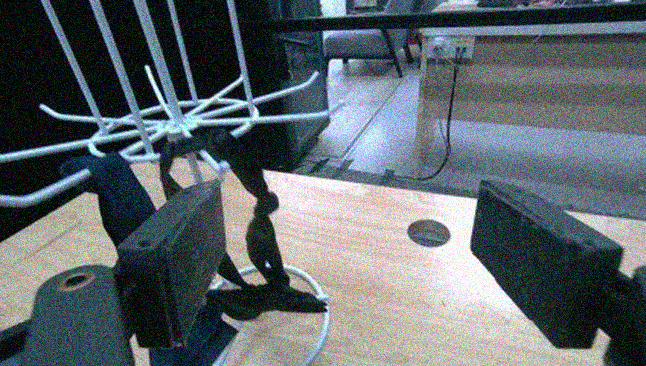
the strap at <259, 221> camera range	0.19 m
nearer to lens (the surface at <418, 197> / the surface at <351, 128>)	The surface at <418, 197>
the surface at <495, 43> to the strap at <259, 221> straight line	1.34 m
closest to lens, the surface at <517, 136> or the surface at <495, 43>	The surface at <495, 43>
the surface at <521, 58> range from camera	1.22 m
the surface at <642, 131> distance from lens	1.21 m
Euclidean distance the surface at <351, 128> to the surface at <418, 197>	1.83 m
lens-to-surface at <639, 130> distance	1.21 m
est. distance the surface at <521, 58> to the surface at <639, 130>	0.51 m
